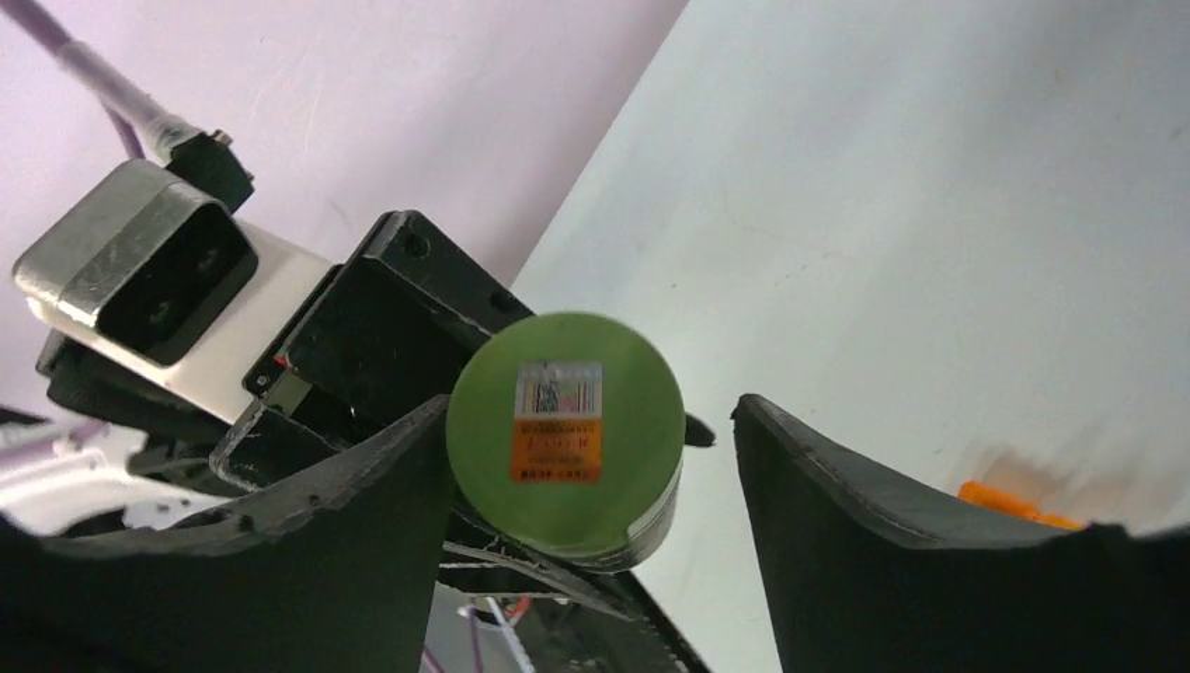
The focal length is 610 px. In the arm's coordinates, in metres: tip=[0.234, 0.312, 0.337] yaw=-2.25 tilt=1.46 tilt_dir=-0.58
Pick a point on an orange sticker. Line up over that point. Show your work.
Orange sticker: pixel (559, 386)
Going straight down, the gripper lands at: (597, 408)
Offset right in the picture ≈ 0.011 m (as if seen from straight overhead; perspective puts the point's pixel left of the landing spot)
Offset up in the picture ≈ -0.006 m (as if seen from straight overhead; perspective puts the point's pixel above the landing spot)
Picture right, in the arm's axes = (cos(yaw), sin(yaw)) = (cos(-2.25), sin(-2.25)) = (-0.628, -0.778)
Picture up, in the arm's axes = (-sin(yaw), cos(yaw)) = (0.778, -0.628)
Move = offset right * picture right + offset up * picture up = 0.011 * (-0.628, -0.778) + (-0.006) * (0.778, -0.628) = (-0.012, -0.005) m
New position = tip + move = (0.234, 0.312) + (-0.012, -0.005) = (0.222, 0.307) m
Length of the move = sqrt((-0.012)^2 + (-0.005)^2) = 0.013 m
Lined up before the move (within 0.02 m)? 0.013 < 0.02, so yes
